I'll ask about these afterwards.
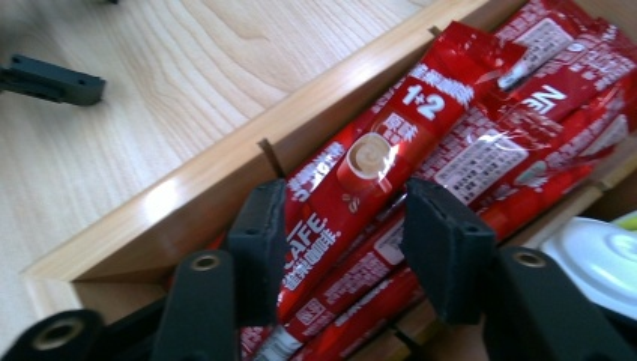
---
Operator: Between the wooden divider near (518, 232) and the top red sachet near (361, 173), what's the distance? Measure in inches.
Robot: 2.0 inches
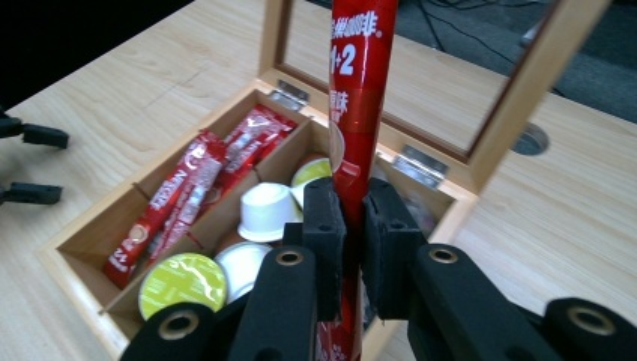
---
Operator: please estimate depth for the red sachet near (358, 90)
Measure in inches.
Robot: 3.2 inches
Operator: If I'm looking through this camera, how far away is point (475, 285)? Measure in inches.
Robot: 2.4 inches
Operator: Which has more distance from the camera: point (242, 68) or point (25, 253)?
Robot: point (242, 68)
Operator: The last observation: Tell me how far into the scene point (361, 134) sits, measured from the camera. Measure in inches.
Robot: 3.4 inches
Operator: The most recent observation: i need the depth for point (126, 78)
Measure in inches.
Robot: 17.8 inches
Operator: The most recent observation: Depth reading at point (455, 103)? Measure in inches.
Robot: 15.1 inches
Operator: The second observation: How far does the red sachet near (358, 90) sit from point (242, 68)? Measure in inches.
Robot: 16.0 inches
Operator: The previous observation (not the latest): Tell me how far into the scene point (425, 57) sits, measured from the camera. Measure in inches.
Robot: 4.2 inches
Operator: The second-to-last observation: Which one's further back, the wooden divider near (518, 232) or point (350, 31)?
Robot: point (350, 31)
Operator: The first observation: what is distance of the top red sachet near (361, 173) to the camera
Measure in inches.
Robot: 4.2 inches
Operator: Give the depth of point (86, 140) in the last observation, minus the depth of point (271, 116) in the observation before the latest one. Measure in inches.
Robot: 11.4 inches
